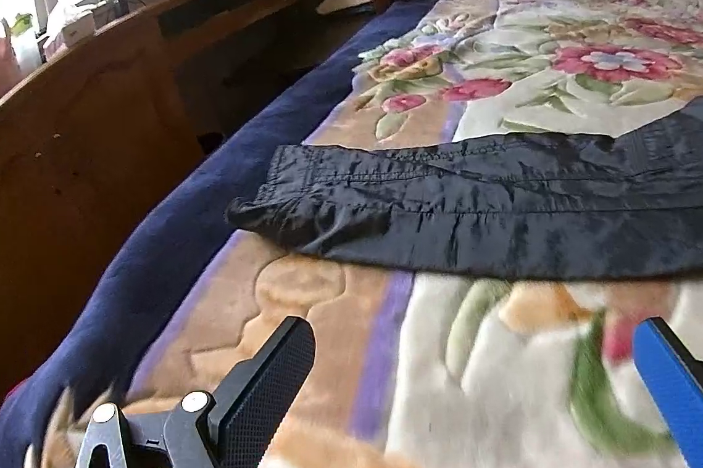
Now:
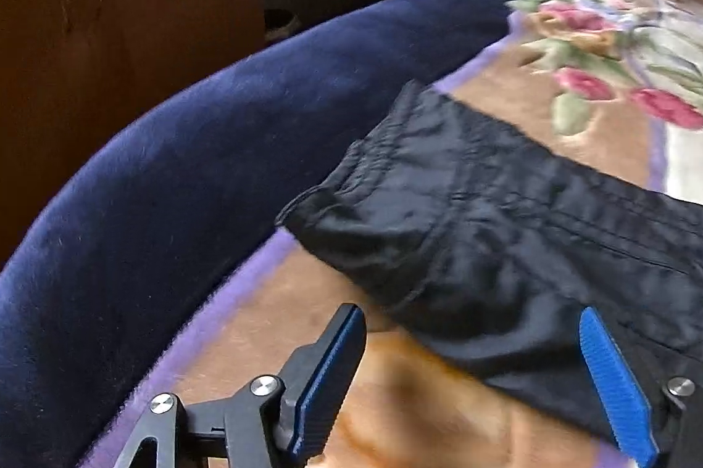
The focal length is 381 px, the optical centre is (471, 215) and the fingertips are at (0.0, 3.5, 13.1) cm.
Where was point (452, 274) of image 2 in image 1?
[297, 212]
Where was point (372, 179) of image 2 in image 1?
[269, 195]
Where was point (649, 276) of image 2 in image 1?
[411, 184]
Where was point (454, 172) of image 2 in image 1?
[303, 177]
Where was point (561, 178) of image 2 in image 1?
[358, 159]
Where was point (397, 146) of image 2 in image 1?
[276, 177]
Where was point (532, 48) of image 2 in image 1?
[366, 95]
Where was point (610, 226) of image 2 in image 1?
[386, 170]
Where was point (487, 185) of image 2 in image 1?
[319, 177]
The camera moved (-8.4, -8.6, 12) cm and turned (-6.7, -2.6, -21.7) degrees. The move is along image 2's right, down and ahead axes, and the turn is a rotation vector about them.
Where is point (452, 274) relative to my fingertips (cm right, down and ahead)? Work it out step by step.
Same point in image 1: (297, 212)
Lens distortion: small
Without the rotation = (297, 212) rotated by (6.7, 2.6, 21.7) degrees = (336, 108)
Shift in y = 108 − 274 = -166 px
Pixels from centre = 108 − 215 = -107 px
Depth = (focal length × move down − pixels from centre × move ahead) ÷ shift = (381 × (-8.6) − (-107) × 12) ÷ (-166) = (-3276.6 − (-1284)) ÷ (-166) = -1992.6 ÷ (-166) = 12.0 cm
Right of the camera = (x − centre x) × depth ÷ focal length = (452 − 471) × 12.0 ÷ 381 = -0.6 cm
Down from the camera = (y − centre y) × depth ÷ focal length = (274 − 215) × 12.0 ÷ 381 = 1.9 cm
From the fingertips = (right, down, depth) − fingertips = (-0.6, 1.9, 12.0) − (0.0, 3.5, 13.1) = (-0.6, -1.6, -1.1) cm
Between the fingers? no
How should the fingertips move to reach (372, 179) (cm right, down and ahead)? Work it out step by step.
Same point in image 1: (269, 195)
Lens distortion: too large to triangulate
Depth by eye ≈ 14.2 cm
Right of the camera = (x − centre x) × depth ÷ focal length = (372 − 471) × 14.2 ÷ 381 = -3.7 cm
Down from the camera = (y − centre y) × depth ÷ focal length = (179 − 215) × 14.2 ÷ 381 = -1.3 cm
From the fingertips = (right, down, depth) − fingertips = (-3.7, -1.3, 14.2) − (0.0, 3.5, 13.1) = (-3.7, -4.8, 1.1) cm
Between the fingers? no
